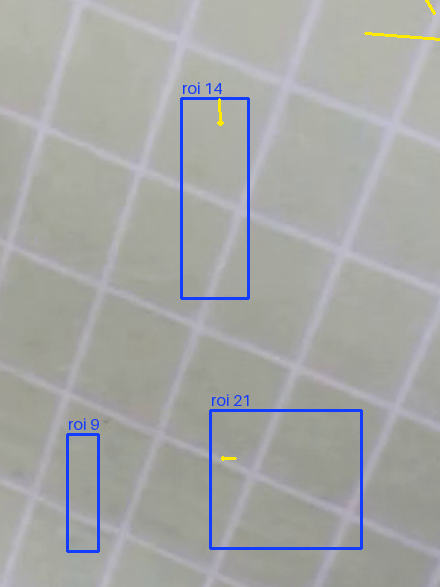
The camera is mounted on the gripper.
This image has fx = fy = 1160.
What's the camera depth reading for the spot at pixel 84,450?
462 millimeters
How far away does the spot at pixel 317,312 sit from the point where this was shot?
428 millimeters
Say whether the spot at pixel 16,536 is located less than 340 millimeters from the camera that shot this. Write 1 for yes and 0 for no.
0
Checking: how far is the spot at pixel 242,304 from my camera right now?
433 millimeters
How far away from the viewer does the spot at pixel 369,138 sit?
407 millimeters
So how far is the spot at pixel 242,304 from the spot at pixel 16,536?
142 millimeters
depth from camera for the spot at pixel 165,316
439 millimeters
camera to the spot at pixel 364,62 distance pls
401 millimeters
